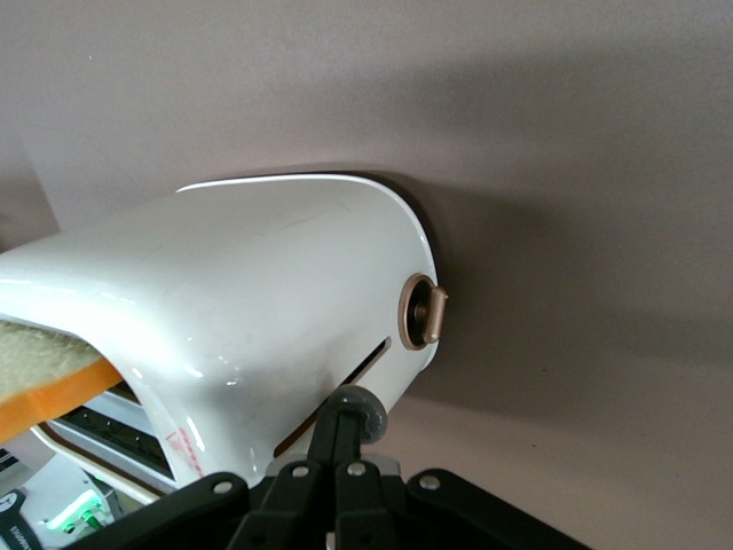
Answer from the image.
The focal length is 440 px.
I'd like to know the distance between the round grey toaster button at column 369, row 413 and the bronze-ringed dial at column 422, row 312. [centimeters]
~8.3 cm

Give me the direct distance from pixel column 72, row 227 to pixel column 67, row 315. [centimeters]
~38.6 cm

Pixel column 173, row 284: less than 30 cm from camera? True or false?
true

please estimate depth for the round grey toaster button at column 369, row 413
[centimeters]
The camera is 15.3 cm from the round grey toaster button at column 369, row 413.

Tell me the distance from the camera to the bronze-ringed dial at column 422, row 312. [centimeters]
I'd say 22.6 cm.

